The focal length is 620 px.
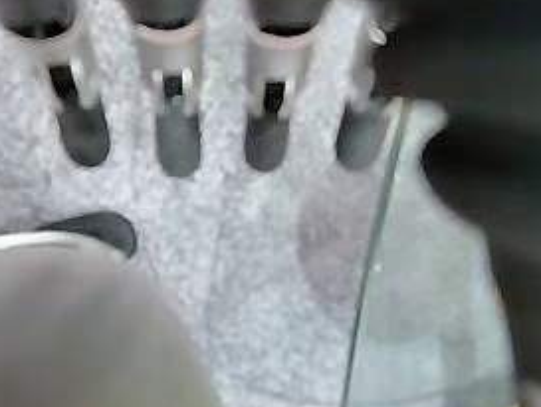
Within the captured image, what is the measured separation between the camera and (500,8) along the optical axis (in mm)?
79

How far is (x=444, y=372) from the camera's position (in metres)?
0.33

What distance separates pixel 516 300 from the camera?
10.0 centimetres

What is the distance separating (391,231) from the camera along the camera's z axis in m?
0.33

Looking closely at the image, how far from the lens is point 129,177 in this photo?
2.208 feet

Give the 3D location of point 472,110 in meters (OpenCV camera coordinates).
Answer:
(0.026, -0.011, 0.086)

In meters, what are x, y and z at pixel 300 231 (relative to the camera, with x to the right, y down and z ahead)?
(0.034, 0.034, 0.722)

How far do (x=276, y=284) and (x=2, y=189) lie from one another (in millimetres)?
311

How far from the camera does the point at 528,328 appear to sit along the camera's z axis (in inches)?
4.10

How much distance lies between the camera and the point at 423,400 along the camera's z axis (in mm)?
322

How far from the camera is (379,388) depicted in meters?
0.32

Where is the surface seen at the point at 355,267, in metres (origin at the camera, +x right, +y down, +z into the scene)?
(0.100, 0.077, 0.740)

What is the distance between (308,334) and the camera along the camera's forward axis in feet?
2.35
